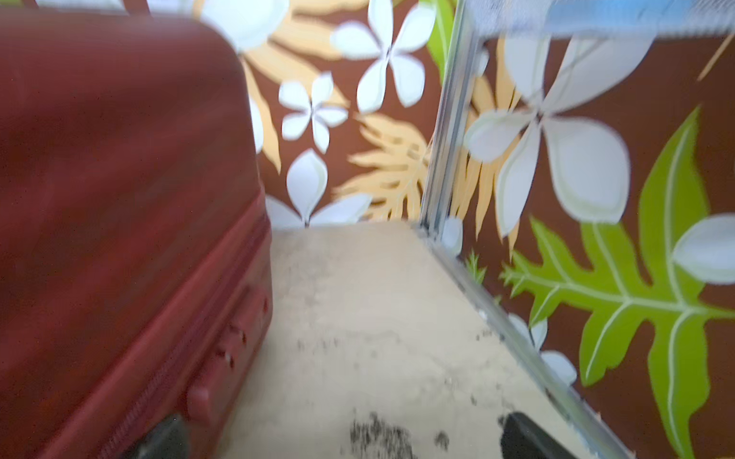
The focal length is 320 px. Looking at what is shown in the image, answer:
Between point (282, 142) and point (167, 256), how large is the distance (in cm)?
35.5

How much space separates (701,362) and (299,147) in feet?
1.51

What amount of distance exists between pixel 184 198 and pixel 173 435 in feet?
0.34

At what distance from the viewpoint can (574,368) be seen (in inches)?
13.85

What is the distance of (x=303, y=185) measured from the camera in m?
0.51

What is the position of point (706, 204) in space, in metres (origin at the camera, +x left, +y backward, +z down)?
(-0.232, -0.242, -0.015)

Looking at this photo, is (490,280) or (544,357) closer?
(544,357)

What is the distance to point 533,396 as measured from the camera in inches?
11.31

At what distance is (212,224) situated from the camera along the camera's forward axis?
0.18 meters

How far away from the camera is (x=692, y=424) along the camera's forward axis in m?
0.26

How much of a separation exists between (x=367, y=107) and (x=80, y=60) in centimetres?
41.4

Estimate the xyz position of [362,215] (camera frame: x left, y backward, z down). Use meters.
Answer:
(0.010, -0.565, -0.021)

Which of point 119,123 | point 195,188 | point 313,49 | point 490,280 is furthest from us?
point 490,280

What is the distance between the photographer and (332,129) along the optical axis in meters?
0.48

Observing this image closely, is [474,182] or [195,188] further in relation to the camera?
[474,182]

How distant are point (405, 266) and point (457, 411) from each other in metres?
0.20

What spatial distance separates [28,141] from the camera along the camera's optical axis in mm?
83

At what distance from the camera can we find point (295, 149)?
0.48m

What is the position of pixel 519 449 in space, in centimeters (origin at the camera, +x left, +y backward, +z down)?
(-4.1, -8.8, 5.6)

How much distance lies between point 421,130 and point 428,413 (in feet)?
1.28

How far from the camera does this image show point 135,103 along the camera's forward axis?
0.12 meters

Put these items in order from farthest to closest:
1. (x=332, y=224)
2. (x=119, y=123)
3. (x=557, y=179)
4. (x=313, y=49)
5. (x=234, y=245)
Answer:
1. (x=332, y=224)
2. (x=313, y=49)
3. (x=557, y=179)
4. (x=234, y=245)
5. (x=119, y=123)

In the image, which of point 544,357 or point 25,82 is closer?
point 25,82
